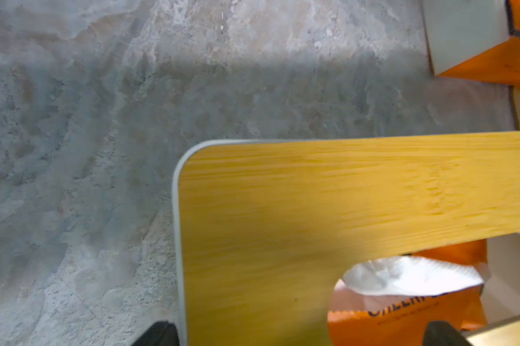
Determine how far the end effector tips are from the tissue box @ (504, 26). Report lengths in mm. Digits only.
247
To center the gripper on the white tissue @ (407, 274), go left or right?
right
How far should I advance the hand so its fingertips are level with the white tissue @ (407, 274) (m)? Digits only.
0.03
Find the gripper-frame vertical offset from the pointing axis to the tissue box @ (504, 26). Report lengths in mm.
77 up
